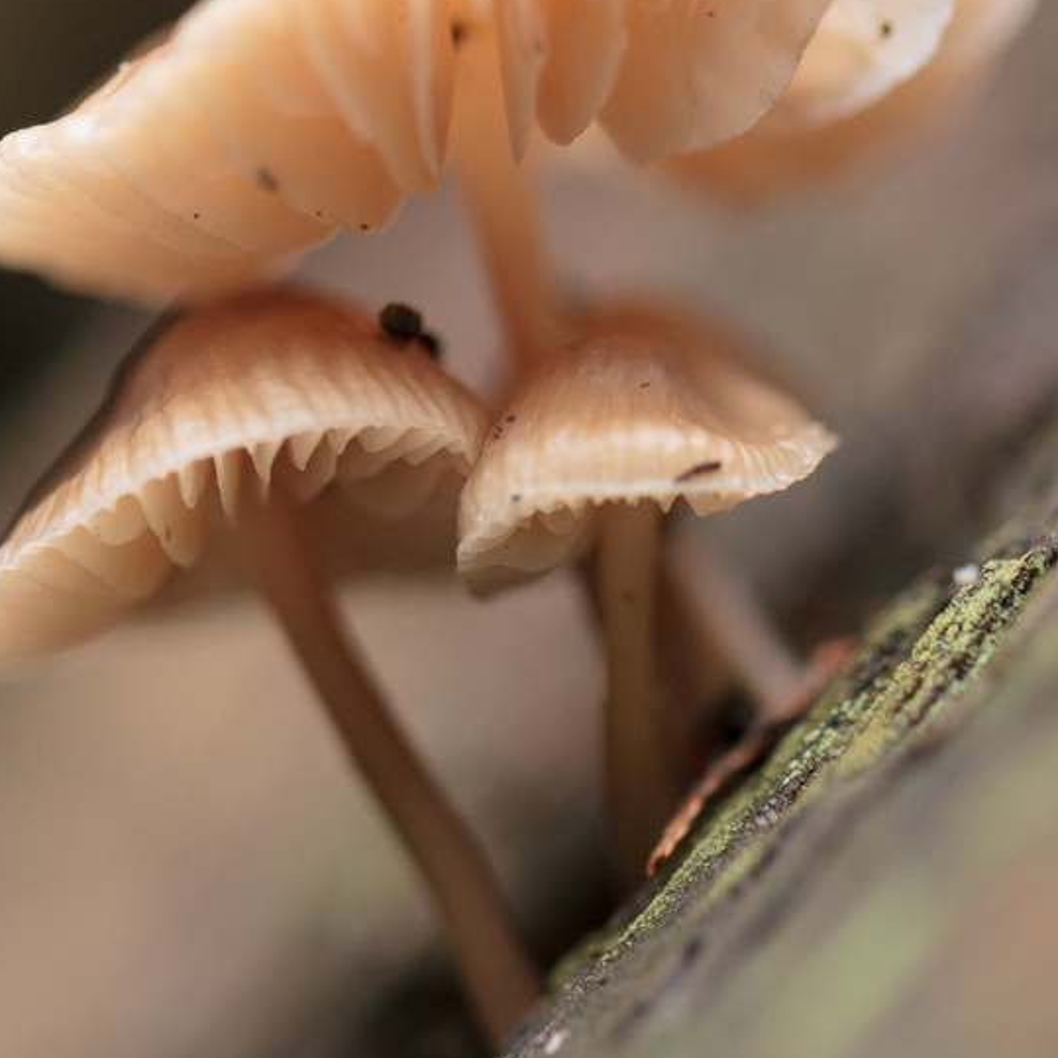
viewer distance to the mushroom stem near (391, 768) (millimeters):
57
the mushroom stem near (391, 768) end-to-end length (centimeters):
2
